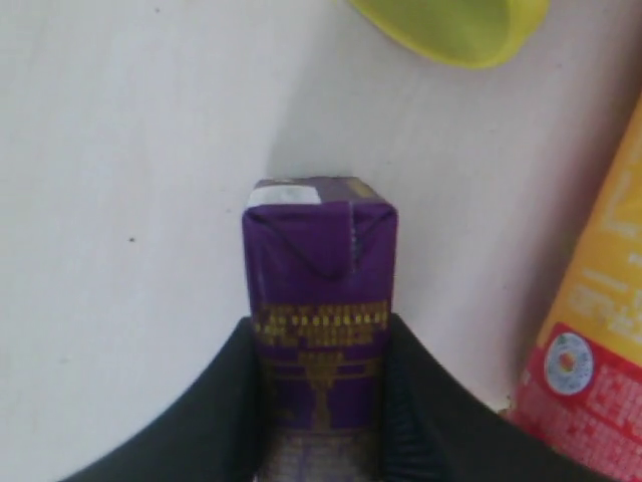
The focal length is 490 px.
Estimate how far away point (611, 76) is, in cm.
15.2
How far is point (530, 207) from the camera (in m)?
0.16
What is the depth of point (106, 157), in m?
0.14
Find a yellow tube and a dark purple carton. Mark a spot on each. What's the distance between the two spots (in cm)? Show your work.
Yellow tube: pixel (593, 351), depth ≈ 10.5 cm
Dark purple carton: pixel (321, 256), depth ≈ 9.0 cm
Gap in the image plane ≈ 6.1 cm
Depth gap = 10.5 − 9.0 = 1.5 cm
Straight-line distance = √(gap in the image plane² + depth gap²) = √(6.1² + 1.5²) = 6.3 cm
